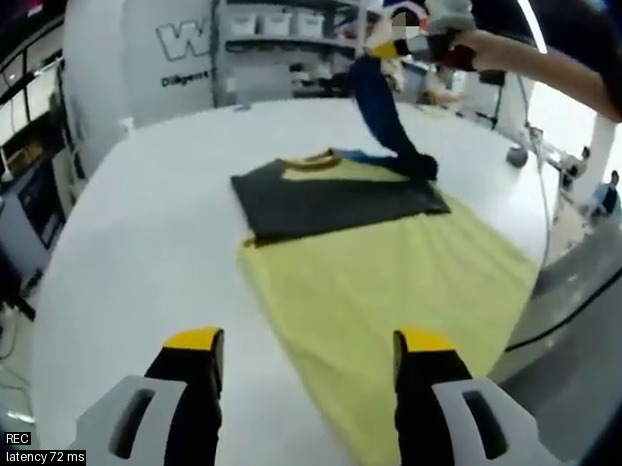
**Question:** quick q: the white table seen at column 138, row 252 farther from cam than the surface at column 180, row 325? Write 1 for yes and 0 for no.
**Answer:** 1

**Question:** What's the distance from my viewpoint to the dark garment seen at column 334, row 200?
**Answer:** ~328 mm

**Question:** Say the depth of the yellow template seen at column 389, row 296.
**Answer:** ~215 mm

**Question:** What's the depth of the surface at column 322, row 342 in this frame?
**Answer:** ~179 mm

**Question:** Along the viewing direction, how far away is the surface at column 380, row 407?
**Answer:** ~135 mm

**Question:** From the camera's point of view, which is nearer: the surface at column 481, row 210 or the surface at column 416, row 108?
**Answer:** the surface at column 481, row 210

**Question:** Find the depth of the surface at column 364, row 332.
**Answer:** ~186 mm

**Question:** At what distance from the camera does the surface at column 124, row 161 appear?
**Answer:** ~463 mm

